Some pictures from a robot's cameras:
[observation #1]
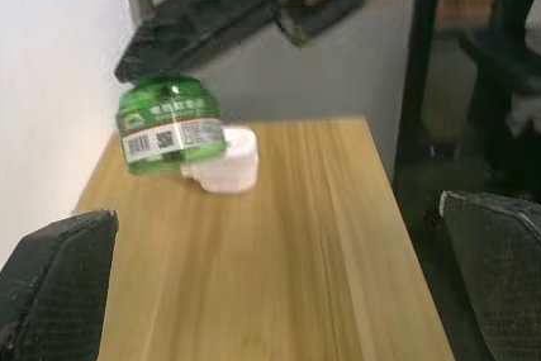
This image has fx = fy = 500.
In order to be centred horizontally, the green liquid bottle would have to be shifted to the right.
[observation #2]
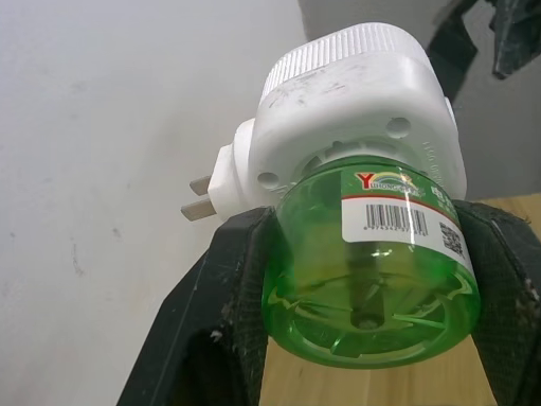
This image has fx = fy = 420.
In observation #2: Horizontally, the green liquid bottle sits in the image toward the right.
